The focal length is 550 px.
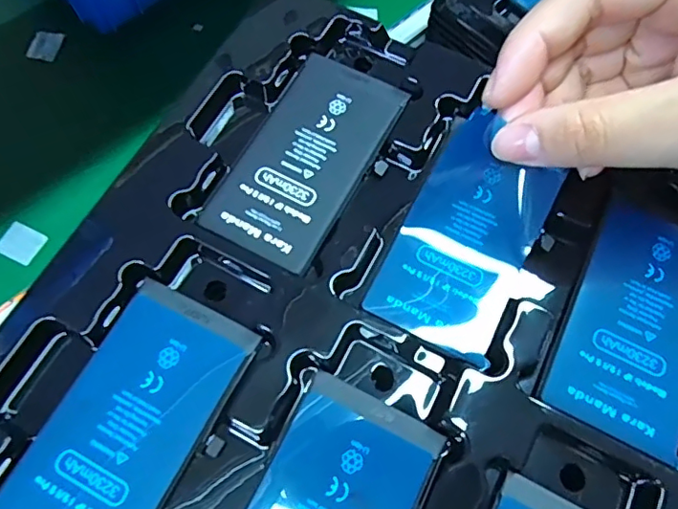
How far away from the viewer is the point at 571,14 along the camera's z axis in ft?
0.525

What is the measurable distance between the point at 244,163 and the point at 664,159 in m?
0.134

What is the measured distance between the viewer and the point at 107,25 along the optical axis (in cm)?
37.6

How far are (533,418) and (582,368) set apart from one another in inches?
1.03

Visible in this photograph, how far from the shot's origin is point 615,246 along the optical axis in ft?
0.622

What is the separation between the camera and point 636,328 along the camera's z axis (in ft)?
0.587

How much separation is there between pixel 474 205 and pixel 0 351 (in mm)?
160

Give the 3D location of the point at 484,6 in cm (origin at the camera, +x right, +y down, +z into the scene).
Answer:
(8.9, -15.2, 33.8)

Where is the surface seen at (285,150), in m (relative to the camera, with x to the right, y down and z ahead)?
(-0.020, -0.038, 0.202)

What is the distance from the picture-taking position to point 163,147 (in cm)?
19.5

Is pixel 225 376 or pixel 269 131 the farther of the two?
pixel 269 131

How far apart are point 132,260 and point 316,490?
91mm

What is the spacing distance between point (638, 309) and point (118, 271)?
0.170 meters

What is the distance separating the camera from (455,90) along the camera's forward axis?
0.204 metres

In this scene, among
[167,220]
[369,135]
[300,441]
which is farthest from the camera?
[369,135]

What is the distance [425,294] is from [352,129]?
0.069 metres

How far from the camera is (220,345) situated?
0.174 m

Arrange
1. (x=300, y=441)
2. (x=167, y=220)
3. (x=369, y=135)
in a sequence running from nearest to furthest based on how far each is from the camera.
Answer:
(x=300, y=441)
(x=167, y=220)
(x=369, y=135)

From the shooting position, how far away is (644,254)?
0.189 meters

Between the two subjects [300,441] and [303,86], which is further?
[303,86]

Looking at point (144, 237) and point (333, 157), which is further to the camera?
point (333, 157)

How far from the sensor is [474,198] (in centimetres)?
19.6

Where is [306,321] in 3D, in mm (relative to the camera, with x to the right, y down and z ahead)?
(-10, 21, 175)
